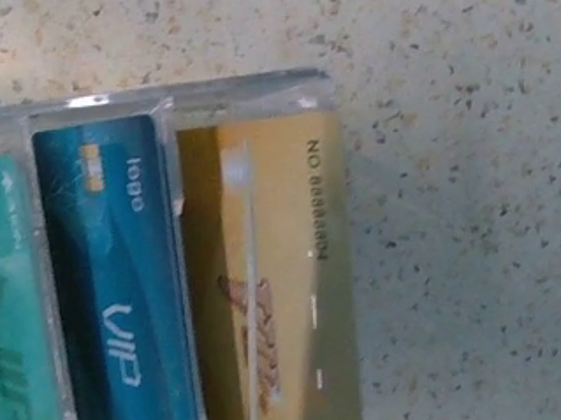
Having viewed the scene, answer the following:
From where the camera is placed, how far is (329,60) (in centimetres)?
20.0

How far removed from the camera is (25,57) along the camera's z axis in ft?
0.650

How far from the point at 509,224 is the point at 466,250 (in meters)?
0.014

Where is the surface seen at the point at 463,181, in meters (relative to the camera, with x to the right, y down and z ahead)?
(0.053, -0.008, 0.205)

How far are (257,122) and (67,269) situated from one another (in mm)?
65

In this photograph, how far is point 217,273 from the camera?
16.2cm

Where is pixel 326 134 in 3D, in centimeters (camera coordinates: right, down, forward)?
(0.9, -1.5, 13.8)

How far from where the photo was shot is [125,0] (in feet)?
0.647

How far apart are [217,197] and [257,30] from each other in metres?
0.063

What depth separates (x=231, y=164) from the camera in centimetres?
15.4

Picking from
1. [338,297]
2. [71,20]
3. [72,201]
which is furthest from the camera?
[71,20]

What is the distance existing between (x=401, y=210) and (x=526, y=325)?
0.173 feet

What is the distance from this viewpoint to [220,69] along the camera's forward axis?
200mm

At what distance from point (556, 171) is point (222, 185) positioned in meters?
0.105

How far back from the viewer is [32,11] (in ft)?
0.646

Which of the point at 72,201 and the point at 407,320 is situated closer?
the point at 72,201

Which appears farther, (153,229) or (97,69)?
(97,69)

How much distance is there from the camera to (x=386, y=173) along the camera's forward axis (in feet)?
0.669

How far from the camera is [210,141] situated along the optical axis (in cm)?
15.7

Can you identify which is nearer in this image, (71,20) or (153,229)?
(153,229)

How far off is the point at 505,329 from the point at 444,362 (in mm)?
21

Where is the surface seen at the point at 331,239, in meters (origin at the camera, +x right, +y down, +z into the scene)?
(0.010, 0.006, 0.141)

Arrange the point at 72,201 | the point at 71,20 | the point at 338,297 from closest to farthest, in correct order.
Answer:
the point at 338,297
the point at 72,201
the point at 71,20
